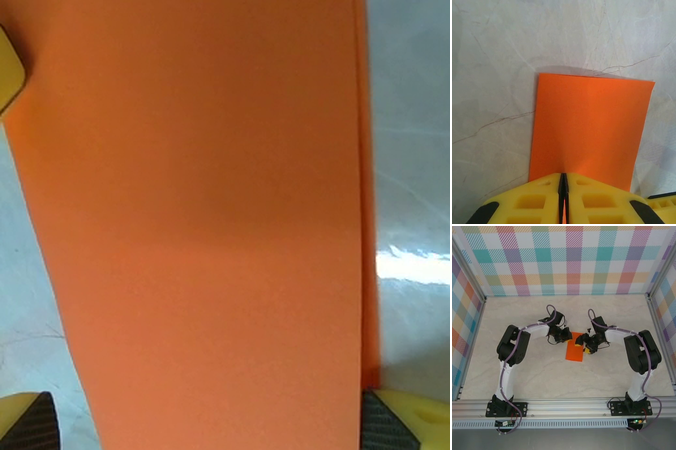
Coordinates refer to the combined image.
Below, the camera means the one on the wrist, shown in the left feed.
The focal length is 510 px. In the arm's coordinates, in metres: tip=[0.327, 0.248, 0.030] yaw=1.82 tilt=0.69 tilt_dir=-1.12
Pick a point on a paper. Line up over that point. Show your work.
Paper: pixel (204, 235)
Spot straight below the gripper: (257, 360)
Error right in the image ≈ -0.014 m
Error up in the image ≈ 0.024 m
Image right, in the arm's axes = (cos(yaw), sin(yaw)) = (cos(1.82), sin(1.82)) = (-0.247, 0.969)
Image up, in the arm's axes = (-sin(yaw), cos(yaw)) = (-0.969, -0.247)
Move = error right × image right + error up × image up = -0.014 × (-0.247, 0.969) + 0.024 × (-0.969, -0.247) = (-0.020, -0.019) m
Goal = tip + move = (0.327, 0.248) + (-0.020, -0.019) = (0.307, 0.229) m
Length of the move = √((-0.020)² + (-0.019)²) = 0.028 m
Lined up already (within 0.02 m)? 0.028 ≥ 0.02, so no
